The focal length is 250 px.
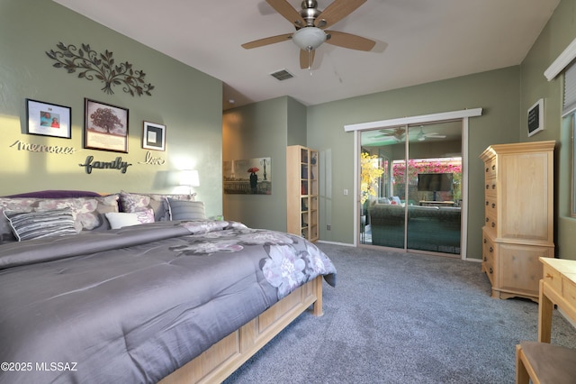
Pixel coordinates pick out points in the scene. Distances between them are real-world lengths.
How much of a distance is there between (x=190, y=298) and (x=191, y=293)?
0.07ft

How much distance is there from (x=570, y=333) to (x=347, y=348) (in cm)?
173

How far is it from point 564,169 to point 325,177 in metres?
3.28

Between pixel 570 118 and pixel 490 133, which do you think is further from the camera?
pixel 490 133

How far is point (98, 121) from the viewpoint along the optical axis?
103 inches

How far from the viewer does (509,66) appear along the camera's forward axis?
349cm

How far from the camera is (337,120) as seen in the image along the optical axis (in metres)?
4.86

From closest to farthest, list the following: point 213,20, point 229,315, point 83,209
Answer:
point 229,315, point 83,209, point 213,20

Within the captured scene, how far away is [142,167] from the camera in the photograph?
9.86 ft

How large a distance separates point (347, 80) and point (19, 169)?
4.07 m

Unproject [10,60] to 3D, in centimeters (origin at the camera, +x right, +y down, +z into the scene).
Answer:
(-234, -110, 210)

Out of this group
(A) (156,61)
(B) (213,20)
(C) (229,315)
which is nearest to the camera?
(C) (229,315)

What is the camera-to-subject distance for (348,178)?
4754 millimetres

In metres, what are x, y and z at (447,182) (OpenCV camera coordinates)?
(2.55, -0.15, 3.98)

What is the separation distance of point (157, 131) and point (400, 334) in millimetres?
3337

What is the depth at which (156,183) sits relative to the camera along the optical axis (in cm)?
314

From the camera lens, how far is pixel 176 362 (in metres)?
0.99

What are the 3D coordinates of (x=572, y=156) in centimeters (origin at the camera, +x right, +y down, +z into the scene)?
(258, -32, 226)

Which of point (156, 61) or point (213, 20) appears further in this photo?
point (156, 61)

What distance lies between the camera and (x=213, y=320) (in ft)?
3.79

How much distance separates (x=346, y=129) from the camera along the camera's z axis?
470cm

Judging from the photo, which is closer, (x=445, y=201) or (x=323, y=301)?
(x=323, y=301)

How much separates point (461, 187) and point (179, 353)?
4.29 meters
